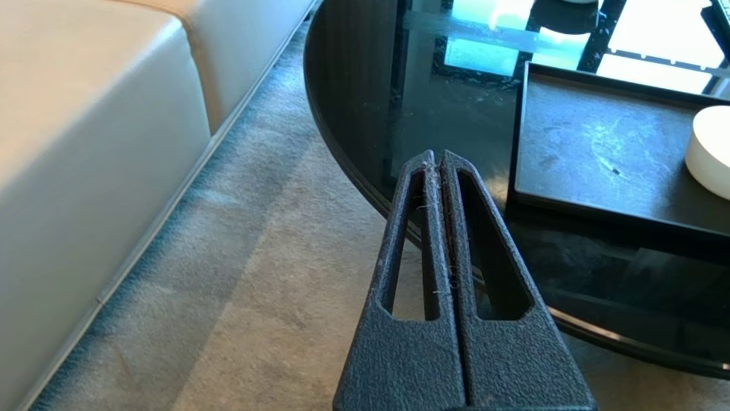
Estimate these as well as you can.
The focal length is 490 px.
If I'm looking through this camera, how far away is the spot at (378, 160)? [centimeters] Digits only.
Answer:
53.1
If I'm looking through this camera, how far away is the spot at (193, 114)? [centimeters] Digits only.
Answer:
89.0
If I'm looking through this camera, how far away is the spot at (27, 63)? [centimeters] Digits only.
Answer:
66.0
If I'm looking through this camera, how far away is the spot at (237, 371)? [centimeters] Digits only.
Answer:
82.6
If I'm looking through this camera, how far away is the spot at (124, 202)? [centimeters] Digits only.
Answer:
73.8
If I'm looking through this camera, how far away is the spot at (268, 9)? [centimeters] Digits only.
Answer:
110.6
